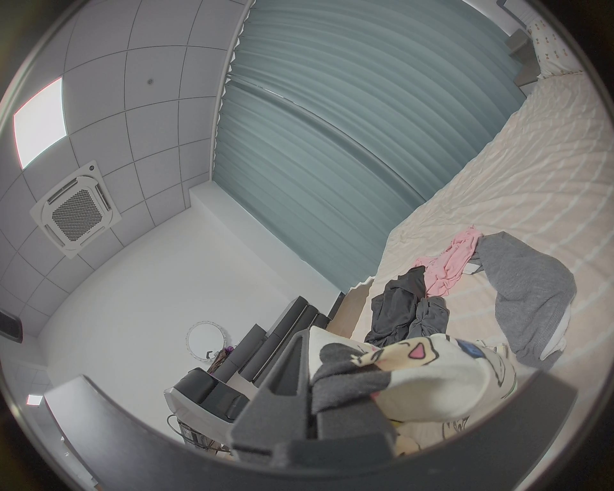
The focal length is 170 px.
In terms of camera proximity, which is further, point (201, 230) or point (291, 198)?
point (201, 230)

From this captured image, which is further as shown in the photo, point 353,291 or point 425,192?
point 353,291

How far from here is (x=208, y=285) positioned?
2023mm

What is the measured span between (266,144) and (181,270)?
1984 millimetres

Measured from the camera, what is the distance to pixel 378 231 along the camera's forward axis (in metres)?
1.578

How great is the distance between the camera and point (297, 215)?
2022 millimetres

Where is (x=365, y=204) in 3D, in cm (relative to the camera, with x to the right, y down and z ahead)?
(55.9, -39.3, 150.1)

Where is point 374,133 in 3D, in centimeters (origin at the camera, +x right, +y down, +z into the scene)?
(54.1, -89.0, 109.7)

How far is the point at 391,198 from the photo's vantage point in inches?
52.33

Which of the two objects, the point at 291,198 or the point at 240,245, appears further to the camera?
the point at 240,245

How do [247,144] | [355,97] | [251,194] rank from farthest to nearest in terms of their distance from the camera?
1. [251,194]
2. [247,144]
3. [355,97]

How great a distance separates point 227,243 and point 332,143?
2012mm

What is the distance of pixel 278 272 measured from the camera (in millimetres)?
2165

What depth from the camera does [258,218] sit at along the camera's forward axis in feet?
8.013

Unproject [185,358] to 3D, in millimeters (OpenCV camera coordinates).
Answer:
(-1418, 1316, 1432)

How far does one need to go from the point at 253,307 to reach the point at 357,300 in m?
1.377

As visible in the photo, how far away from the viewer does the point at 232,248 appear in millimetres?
2419

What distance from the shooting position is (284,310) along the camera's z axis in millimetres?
2232

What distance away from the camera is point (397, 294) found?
44.5 cm

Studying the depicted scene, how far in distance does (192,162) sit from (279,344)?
2.694m

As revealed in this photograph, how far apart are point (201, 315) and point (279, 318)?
1015 millimetres

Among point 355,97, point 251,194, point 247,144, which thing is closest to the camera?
point 355,97

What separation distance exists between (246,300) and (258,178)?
1640 millimetres
